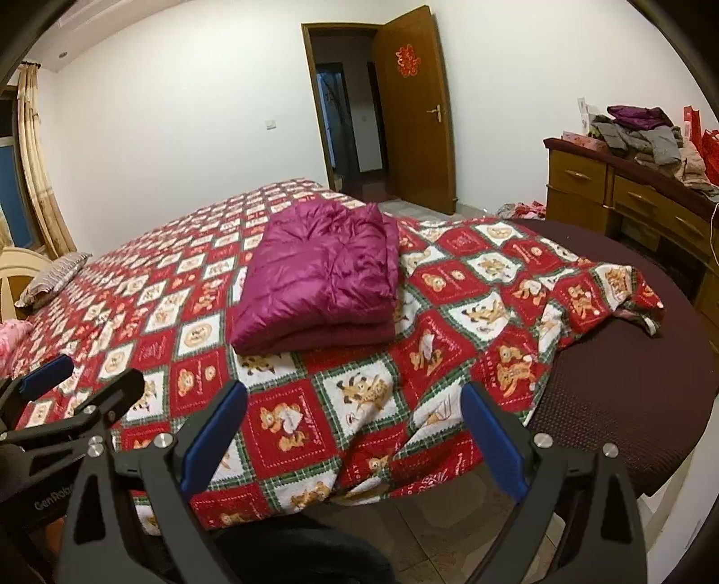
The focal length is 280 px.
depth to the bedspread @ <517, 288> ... 32.1cm
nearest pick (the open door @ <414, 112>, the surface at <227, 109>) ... the surface at <227, 109>
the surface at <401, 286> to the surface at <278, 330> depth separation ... 7.5cm
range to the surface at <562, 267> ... 35.1cm
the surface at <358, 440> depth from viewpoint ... 25.7cm
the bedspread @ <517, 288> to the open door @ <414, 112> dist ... 247.6cm
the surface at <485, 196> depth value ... 187.5cm
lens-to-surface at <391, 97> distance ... 216.1cm
